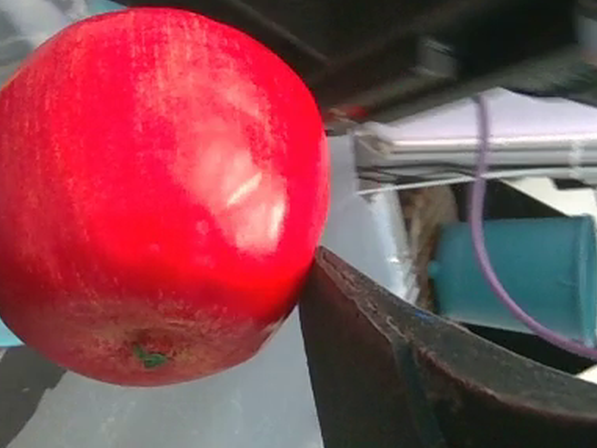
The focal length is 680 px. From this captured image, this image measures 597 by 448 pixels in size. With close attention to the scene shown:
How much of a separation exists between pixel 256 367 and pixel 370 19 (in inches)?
22.08

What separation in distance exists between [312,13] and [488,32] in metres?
0.04

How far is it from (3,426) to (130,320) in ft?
1.13

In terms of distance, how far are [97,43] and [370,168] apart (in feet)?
2.65

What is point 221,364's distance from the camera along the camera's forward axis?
5.53 inches

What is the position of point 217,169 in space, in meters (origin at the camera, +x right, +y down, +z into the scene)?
(-0.014, -0.009, 0.114)

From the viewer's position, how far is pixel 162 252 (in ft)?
0.36

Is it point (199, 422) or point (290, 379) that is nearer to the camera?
point (199, 422)

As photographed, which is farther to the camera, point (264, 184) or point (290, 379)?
point (290, 379)

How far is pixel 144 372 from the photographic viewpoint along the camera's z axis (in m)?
0.14

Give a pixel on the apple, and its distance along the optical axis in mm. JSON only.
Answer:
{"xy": [149, 190], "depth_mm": 109}

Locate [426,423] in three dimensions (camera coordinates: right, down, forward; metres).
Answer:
(0.014, 0.022, 0.082)

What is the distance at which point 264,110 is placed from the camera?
0.12 metres

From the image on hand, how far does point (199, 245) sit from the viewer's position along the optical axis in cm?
11.3

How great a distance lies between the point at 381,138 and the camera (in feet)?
2.94

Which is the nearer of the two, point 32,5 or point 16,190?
point 16,190

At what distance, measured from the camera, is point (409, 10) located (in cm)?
16.3

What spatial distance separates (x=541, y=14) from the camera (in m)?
0.16
